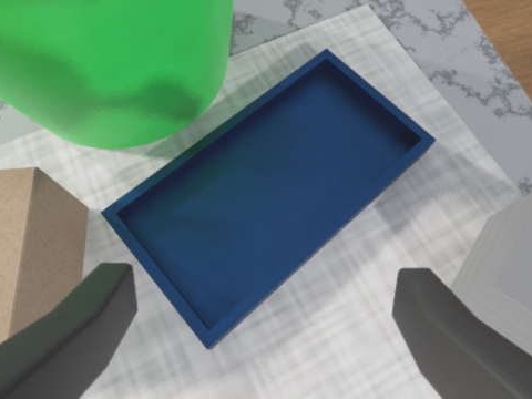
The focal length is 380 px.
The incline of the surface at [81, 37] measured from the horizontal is 84°.
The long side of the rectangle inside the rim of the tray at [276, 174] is 6.9 inches.
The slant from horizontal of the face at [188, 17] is 83°.
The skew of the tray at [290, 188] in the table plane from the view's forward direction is 48°.
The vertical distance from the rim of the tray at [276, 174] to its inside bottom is 0.5 inches.
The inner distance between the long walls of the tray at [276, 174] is 3.4 inches.
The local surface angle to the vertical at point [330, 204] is 90°.
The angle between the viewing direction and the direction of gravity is 22°.
